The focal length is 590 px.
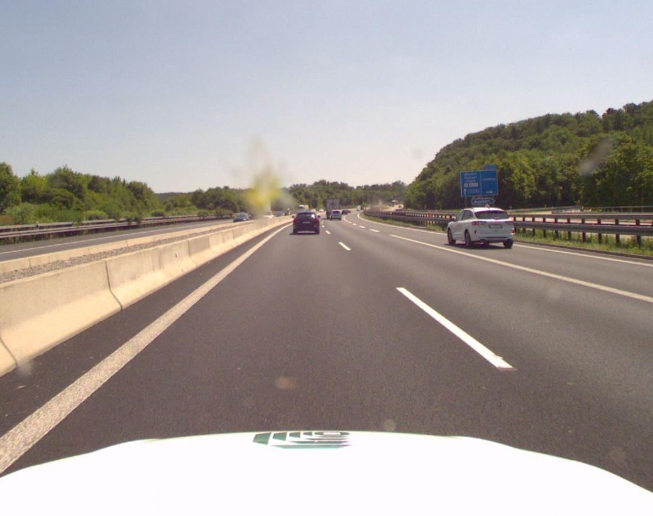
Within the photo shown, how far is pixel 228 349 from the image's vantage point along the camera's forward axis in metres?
6.67

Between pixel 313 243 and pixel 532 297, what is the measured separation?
18764mm

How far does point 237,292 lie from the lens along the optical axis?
11.5 metres

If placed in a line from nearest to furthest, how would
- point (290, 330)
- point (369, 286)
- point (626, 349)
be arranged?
point (626, 349) → point (290, 330) → point (369, 286)

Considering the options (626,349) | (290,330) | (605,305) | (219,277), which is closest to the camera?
(626,349)

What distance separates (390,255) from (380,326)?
12570 millimetres

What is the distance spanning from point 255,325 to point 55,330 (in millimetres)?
2569

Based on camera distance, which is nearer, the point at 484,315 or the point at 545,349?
the point at 545,349

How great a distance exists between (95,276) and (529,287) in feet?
26.2

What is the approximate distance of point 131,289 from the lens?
10234 mm

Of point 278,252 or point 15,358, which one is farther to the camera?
point 278,252

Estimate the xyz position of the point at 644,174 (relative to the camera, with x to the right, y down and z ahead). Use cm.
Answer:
(2974, -793, 5744)

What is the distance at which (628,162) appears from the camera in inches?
2341

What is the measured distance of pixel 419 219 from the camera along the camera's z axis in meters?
59.5

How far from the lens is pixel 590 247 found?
23.2 meters

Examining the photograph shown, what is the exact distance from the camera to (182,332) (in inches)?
300

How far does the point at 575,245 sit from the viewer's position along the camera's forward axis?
24.5 metres

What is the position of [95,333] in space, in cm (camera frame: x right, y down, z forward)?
(-301, 94, 757)

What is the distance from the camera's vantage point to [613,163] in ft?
200

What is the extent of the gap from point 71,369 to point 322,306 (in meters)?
4.54

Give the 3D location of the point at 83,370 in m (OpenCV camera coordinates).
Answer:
(-2.41, 1.08, 5.79)

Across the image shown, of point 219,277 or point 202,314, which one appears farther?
point 219,277

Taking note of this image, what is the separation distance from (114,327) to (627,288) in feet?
30.8
